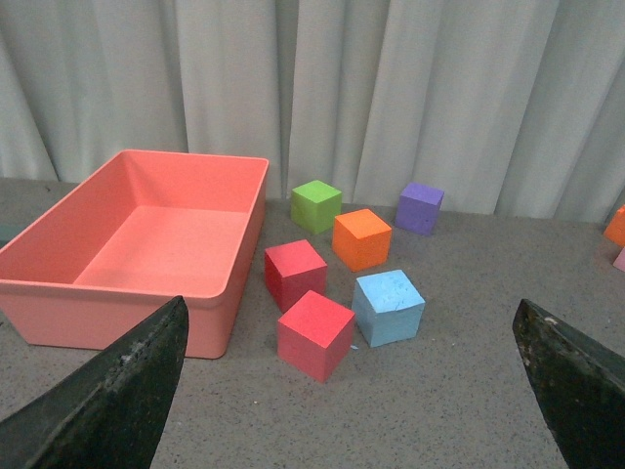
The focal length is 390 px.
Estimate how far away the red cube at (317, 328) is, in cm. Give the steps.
Physical span ≈ 7.9 cm
Opposite edges: (295, 366), (333, 302)
Span in pixels = √((333 - 295)² + (366 - 302)²) = 74 px
Depth = focal length × physical span / span in pixels = 390 × 7.9 / 74 = 41.6 cm
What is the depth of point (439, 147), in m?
0.677
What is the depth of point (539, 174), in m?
0.689
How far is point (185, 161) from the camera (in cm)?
63.7
